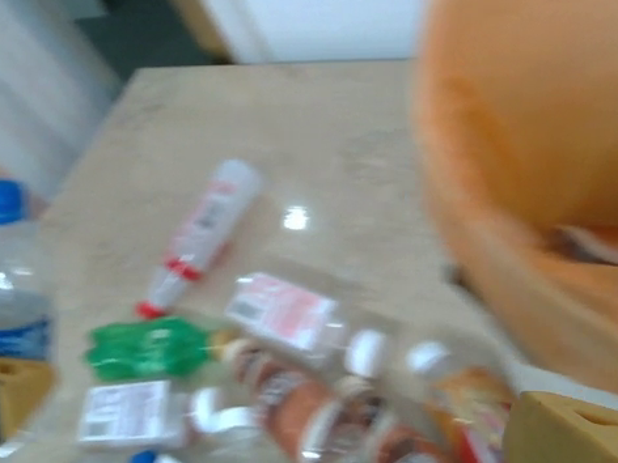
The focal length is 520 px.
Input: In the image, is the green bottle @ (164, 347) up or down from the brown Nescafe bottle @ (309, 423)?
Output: up
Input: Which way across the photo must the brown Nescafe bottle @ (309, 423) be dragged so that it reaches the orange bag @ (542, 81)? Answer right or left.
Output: right
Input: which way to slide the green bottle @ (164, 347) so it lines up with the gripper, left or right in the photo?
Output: right
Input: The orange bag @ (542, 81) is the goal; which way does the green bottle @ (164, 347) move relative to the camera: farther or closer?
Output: closer
